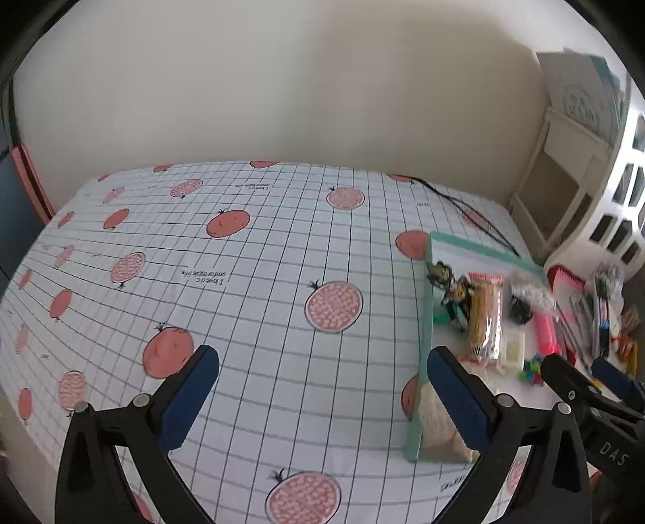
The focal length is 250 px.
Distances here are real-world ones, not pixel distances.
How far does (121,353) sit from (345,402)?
0.894 feet

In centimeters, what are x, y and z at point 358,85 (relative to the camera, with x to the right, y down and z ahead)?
(7.7, -40.2, 39.9)

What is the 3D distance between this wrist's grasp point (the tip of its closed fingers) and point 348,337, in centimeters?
13.3

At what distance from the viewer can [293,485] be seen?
6.34 inches

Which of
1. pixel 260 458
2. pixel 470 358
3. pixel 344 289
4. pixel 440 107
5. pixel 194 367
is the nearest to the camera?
pixel 194 367

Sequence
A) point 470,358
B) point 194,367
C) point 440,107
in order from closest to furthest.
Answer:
1. point 194,367
2. point 470,358
3. point 440,107

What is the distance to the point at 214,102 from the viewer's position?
44.7 centimetres

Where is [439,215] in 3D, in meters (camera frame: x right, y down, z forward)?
(0.212, -0.111, 0.399)

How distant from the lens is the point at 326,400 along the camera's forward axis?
0.215m

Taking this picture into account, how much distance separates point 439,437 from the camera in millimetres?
160

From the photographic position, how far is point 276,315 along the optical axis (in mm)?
270

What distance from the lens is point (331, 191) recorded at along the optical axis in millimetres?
423

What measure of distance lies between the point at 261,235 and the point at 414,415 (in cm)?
29.9

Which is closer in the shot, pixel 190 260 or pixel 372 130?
pixel 190 260

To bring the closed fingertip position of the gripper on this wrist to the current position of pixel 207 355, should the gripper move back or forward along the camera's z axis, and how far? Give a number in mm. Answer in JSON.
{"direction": "back", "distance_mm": 37}

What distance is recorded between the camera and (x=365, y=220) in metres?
0.376

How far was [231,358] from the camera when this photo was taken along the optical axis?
0.236 m

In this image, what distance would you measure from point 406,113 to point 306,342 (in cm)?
50.3

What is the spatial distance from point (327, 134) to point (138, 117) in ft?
1.852

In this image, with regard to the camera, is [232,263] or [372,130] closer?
[232,263]

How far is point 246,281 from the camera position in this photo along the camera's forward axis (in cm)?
29.6

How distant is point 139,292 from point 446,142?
66.3cm

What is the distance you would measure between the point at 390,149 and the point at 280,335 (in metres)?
0.483

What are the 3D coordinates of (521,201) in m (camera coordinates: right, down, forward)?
(0.514, -0.195, 0.461)

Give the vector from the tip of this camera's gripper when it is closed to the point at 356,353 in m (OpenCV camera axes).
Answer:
(0.037, 0.044, 0.115)

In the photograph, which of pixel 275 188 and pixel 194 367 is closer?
pixel 194 367

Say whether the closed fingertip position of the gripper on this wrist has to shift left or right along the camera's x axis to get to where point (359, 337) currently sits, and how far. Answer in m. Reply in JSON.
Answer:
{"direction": "right", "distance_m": 0.041}
